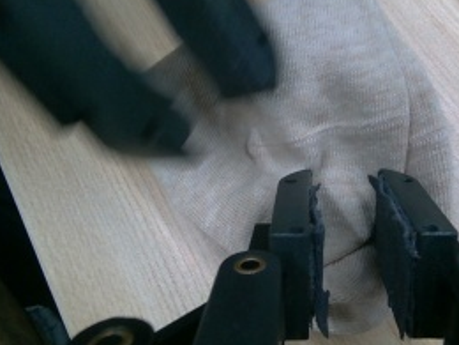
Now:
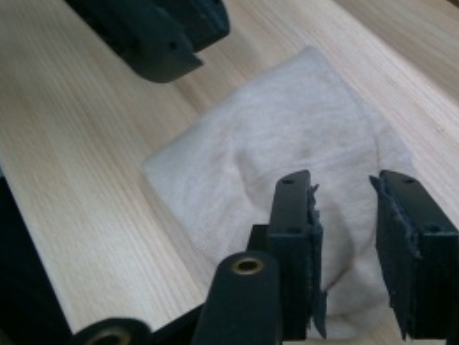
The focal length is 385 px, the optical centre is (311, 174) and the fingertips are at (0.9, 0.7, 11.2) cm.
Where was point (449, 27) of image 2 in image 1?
out of view
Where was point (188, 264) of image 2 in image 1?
[191, 247]
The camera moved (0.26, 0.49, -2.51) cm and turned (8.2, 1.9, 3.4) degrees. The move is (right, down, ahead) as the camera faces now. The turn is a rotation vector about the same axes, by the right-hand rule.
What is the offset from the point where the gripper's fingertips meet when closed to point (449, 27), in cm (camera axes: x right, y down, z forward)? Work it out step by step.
In image 1: out of view, so can't triangulate
Depth ≈ 19.0 cm
Right of the camera = (x - centre x) × depth / focal length = (449 - 311) × 19.0 / 385 = 6.8 cm
Down from the camera = (y - centre y) × depth / focal length = (27 - 174) × 19.0 / 385 = -7.3 cm
Offset = (right, down, depth) - fingertips = (6.8, -7.3, 19.0) - (0.9, 0.7, 11.2) = (5.9, -8.0, 7.8) cm
If I closed now, would that point be between the fingertips? no
